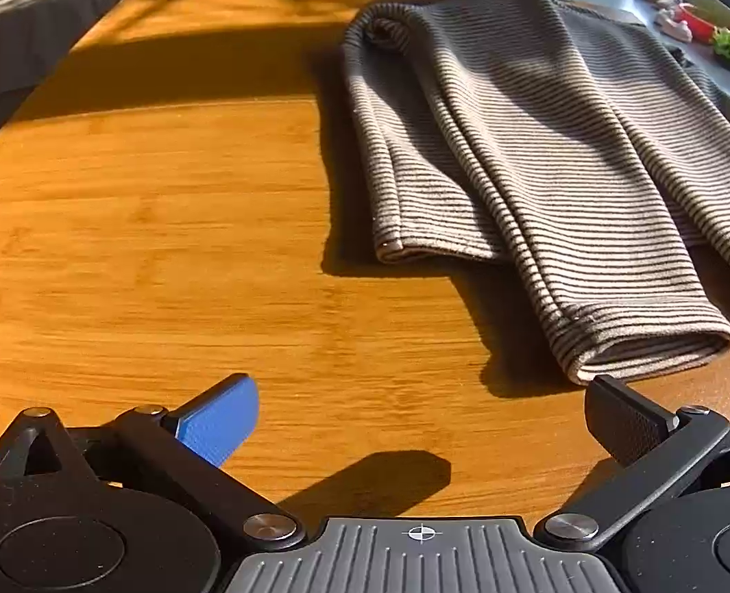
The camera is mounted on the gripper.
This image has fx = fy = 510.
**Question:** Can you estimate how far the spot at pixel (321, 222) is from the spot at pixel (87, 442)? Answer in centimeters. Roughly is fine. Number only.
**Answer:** 16

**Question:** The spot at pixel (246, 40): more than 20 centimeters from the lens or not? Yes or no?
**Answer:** yes

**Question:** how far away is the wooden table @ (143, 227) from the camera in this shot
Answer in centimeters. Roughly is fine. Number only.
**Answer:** 23

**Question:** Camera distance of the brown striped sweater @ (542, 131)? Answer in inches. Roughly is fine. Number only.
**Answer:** 11

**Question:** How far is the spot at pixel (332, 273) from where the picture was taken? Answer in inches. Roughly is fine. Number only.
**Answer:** 9

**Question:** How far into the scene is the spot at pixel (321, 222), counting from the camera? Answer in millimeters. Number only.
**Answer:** 236

